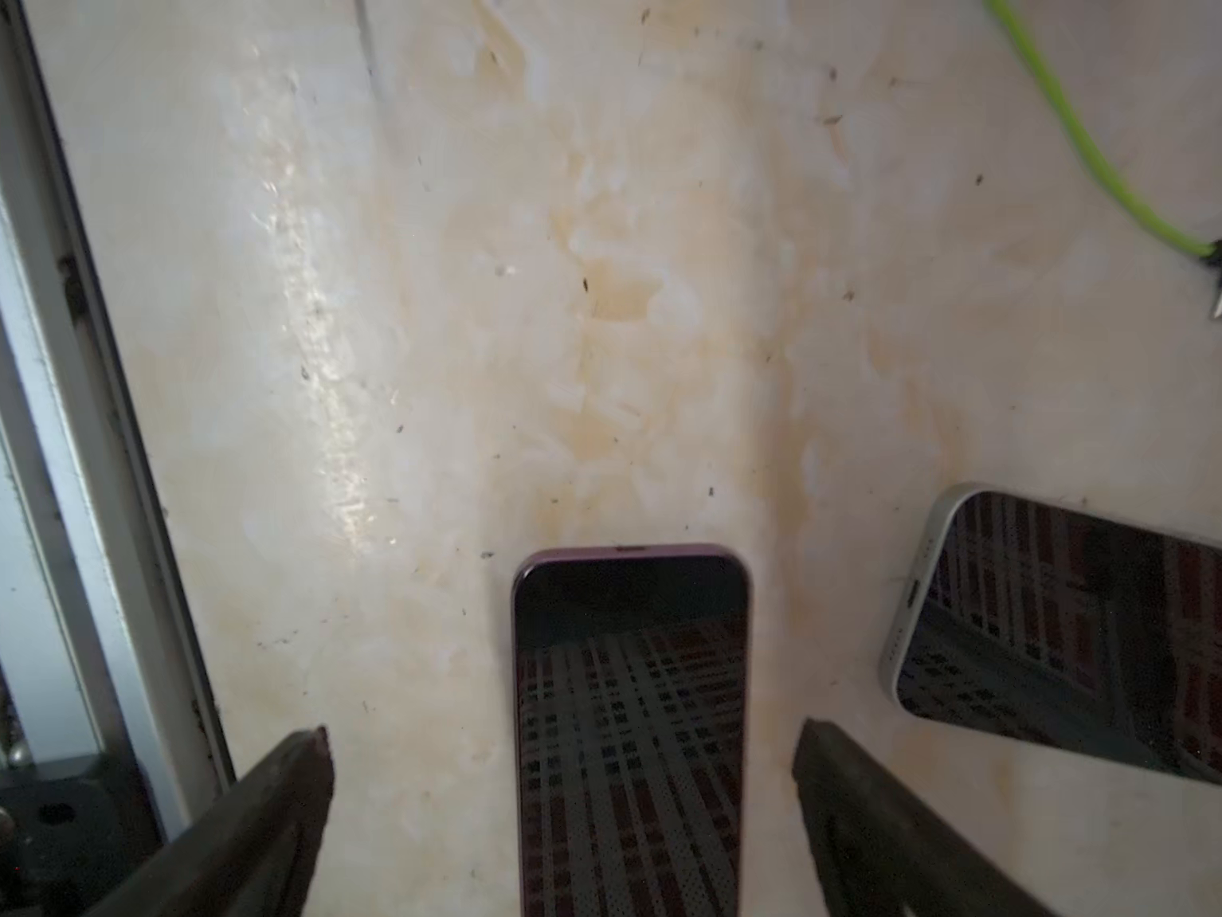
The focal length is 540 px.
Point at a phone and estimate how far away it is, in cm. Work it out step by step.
Position in the image: (631, 622)
Edges: (516, 752), (743, 748)
Span in pixels = √((743 − 516)² + (752 − 748)²) = 227 px
Physical span ≈ 7.5 cm
Distance = focal length × physical span / span in pixels = 540 × 7.5 / 227 = 17.8 cm
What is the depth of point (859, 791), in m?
0.078
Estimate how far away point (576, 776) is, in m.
0.175
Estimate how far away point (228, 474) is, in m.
0.160
